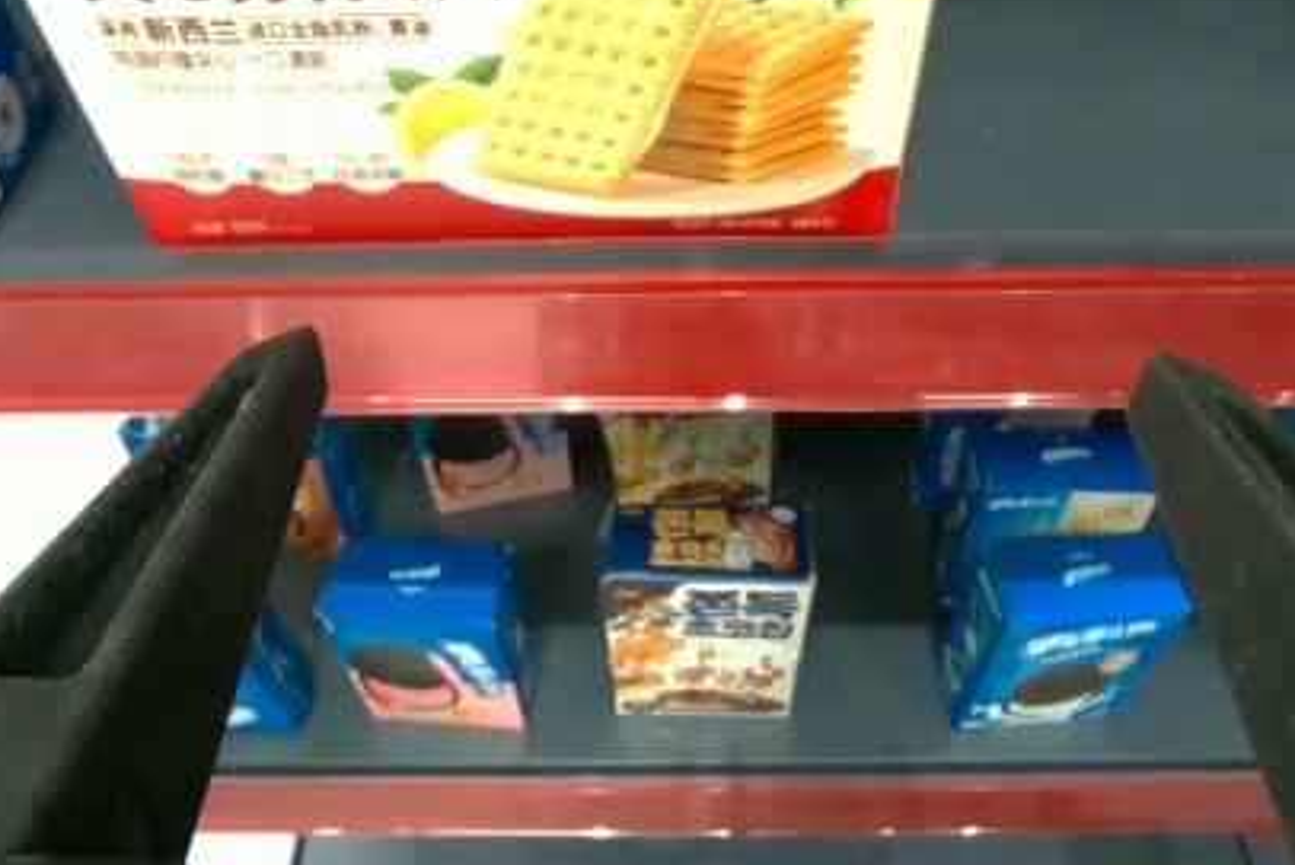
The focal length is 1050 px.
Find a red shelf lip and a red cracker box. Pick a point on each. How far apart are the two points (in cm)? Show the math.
Red shelf lip: pixel (1165, 799), depth ≈ 61.7 cm
Red cracker box: pixel (406, 43), depth ≈ 24.1 cm
Gap across the image ≈ 47.8 cm
Depth gap = 61.7 − 24.1 = 37.6 cm
Straight-line distance = √(gap across the image² + depth gap²) = √(47.8² + 37.6²) = 60.8 cm
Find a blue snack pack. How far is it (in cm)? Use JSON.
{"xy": [1073, 601], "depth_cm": 53.4}
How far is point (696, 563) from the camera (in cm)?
52.4
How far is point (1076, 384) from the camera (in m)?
0.300
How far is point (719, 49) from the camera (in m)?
0.242
